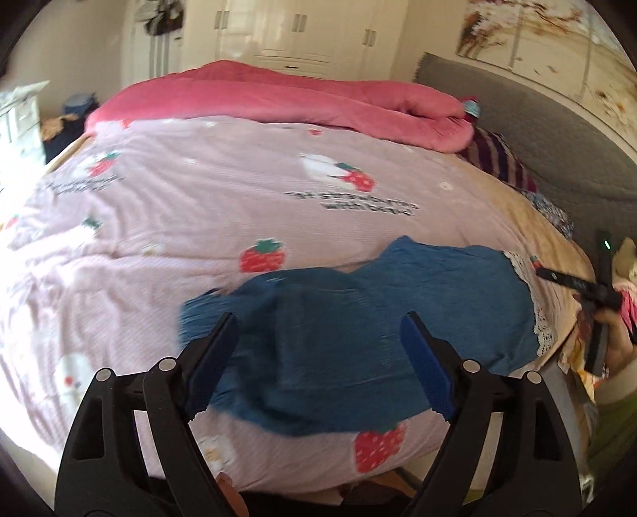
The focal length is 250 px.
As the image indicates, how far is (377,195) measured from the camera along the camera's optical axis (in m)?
0.453

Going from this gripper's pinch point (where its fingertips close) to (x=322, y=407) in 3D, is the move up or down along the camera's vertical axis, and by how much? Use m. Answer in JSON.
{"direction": "down", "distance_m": 0.083}

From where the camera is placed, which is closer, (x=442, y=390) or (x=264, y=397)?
(x=442, y=390)

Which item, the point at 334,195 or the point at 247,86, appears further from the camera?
the point at 247,86

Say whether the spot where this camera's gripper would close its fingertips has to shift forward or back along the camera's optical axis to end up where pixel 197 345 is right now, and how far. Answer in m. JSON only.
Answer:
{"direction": "back", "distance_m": 0.050}

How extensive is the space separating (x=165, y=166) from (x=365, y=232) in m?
0.410

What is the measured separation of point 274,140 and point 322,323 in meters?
0.481

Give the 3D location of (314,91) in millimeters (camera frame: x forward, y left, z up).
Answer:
(666, 12, 523)

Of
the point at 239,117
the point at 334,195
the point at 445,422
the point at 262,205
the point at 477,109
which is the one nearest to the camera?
the point at 445,422

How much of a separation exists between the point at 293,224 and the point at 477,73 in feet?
6.244

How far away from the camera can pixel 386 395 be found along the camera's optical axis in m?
0.188

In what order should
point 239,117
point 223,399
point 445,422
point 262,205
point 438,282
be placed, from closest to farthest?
1. point 223,399
2. point 445,422
3. point 438,282
4. point 262,205
5. point 239,117

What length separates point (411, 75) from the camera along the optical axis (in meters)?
2.239

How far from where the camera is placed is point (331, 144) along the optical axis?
58.0cm

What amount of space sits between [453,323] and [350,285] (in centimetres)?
13.5

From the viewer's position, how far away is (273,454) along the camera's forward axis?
15.2 centimetres

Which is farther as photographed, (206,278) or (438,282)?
(438,282)

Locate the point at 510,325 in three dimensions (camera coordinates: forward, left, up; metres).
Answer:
(0.261, -0.277, -0.104)

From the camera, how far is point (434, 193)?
1.691 ft

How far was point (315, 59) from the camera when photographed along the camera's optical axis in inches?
80.39

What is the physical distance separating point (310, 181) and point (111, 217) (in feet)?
1.175

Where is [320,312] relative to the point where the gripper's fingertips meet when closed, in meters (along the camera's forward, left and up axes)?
(0.092, -0.002, -0.019)

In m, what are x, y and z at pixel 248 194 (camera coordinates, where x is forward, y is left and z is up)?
(0.382, 0.114, 0.098)

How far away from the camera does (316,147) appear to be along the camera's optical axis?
55.3cm

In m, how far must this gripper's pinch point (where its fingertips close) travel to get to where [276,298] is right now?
0.075

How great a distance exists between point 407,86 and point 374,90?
0.163m

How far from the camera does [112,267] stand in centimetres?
22.9
